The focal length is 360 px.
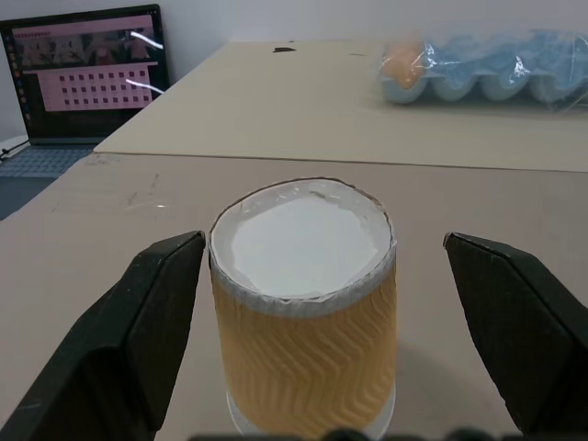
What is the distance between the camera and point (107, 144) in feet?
1.120

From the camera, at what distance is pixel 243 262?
9.1cm

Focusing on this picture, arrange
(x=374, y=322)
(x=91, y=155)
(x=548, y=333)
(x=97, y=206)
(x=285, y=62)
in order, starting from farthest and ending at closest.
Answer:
(x=285, y=62), (x=91, y=155), (x=97, y=206), (x=374, y=322), (x=548, y=333)

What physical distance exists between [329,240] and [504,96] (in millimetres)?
328

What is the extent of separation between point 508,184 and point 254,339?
232 millimetres

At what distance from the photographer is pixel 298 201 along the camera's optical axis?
0.110 m

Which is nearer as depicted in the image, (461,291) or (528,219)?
(461,291)

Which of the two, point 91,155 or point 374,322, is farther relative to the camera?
point 91,155

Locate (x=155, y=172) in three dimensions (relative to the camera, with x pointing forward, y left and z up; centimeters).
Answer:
(29.7, 11.4, 4.0)

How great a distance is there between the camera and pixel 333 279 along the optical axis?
86mm

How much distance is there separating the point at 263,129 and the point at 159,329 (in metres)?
0.296

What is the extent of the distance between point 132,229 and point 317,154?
0.500ft

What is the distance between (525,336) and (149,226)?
0.726ft

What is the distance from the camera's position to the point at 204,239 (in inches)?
4.44

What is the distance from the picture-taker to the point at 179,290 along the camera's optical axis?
0.086m

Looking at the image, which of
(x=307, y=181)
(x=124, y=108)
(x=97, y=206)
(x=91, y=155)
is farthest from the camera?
(x=124, y=108)

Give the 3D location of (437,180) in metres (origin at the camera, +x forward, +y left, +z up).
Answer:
(0.258, -0.103, 0.029)

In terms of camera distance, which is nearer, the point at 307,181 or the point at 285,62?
the point at 307,181

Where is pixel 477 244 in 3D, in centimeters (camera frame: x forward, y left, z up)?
(8.7, -4.4, -0.6)

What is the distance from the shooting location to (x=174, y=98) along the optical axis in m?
0.427

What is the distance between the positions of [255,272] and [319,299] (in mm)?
17

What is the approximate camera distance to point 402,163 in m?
0.280

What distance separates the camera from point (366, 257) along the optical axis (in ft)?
0.298
